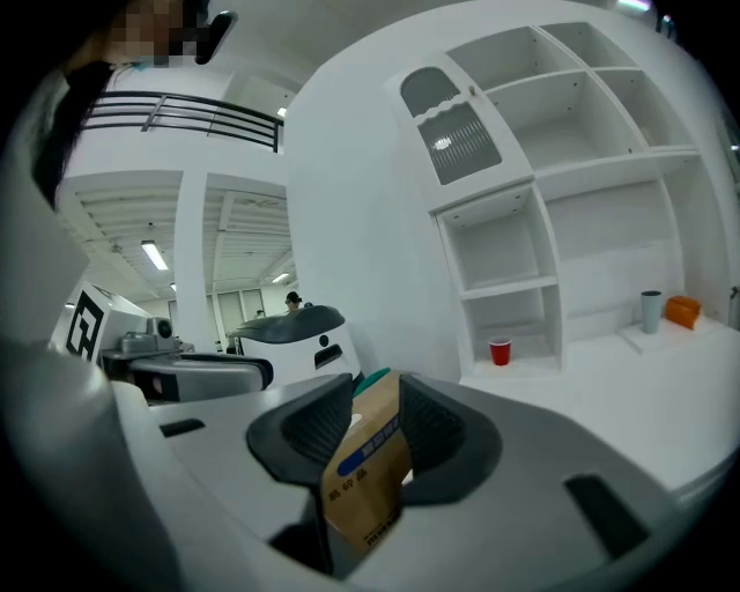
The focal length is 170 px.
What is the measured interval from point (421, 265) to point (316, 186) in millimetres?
1085

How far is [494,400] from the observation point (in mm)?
64

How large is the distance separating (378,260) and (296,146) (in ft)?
5.475

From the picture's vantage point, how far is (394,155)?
0.748 meters

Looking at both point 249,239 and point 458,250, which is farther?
point 249,239

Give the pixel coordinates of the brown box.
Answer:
[368, 470]

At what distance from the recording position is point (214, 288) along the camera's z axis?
452.5 centimetres

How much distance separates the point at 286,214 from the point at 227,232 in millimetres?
1103

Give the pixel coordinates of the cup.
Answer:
[500, 352]

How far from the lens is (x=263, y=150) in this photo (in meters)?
1.402

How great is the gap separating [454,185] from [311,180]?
129.9 centimetres

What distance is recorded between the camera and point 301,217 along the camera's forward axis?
141.2 centimetres

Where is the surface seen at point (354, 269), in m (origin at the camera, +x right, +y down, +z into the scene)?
(-0.113, -0.137, 1.041)

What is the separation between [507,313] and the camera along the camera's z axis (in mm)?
561

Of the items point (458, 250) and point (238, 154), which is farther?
point (238, 154)

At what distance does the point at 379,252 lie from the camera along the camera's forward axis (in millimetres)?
898

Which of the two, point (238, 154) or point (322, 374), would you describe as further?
point (238, 154)

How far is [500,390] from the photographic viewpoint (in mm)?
348

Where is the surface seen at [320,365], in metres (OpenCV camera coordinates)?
(-0.230, 0.323, 0.718)
